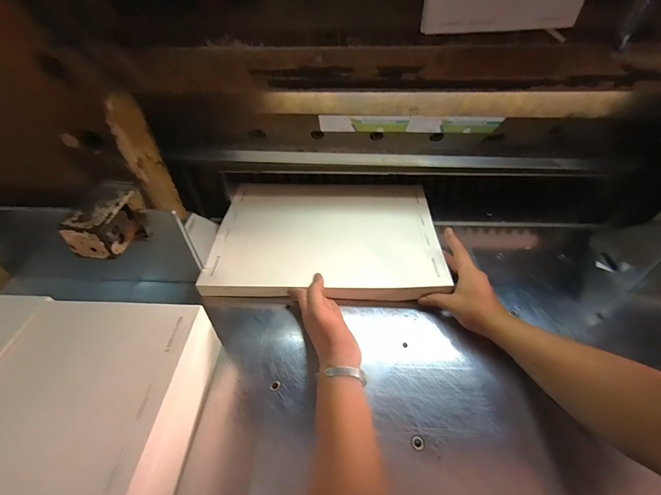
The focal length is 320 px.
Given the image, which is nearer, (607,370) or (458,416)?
(607,370)

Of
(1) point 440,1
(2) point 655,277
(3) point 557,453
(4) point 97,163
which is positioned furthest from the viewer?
(2) point 655,277

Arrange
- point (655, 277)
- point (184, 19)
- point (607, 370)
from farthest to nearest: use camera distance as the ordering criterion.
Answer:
1. point (655, 277)
2. point (607, 370)
3. point (184, 19)

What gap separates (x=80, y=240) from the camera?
42.7 centimetres

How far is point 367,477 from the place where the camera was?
0.334 m

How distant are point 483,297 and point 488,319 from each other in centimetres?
3.3

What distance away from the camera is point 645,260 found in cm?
53.9

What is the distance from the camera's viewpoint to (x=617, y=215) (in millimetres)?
662

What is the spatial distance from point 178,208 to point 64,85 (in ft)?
0.759

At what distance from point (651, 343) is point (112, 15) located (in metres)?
0.828

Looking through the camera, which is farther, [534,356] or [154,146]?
[154,146]

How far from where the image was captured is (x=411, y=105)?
0.451 m

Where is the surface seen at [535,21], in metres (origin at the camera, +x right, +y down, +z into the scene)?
(0.181, -0.200, 0.279)

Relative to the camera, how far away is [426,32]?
0.931ft

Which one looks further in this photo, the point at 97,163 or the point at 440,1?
the point at 97,163

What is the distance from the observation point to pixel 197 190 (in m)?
0.670

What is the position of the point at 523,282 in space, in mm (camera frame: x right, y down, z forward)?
(349, 63, 569)

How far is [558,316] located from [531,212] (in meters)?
0.329

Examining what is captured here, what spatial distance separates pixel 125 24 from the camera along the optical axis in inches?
11.60

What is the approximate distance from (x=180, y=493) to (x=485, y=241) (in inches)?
30.68

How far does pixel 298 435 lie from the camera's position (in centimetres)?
41.3

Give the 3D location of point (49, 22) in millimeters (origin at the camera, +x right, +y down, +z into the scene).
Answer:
(-259, -207, 290)

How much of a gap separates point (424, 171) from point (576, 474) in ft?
1.617
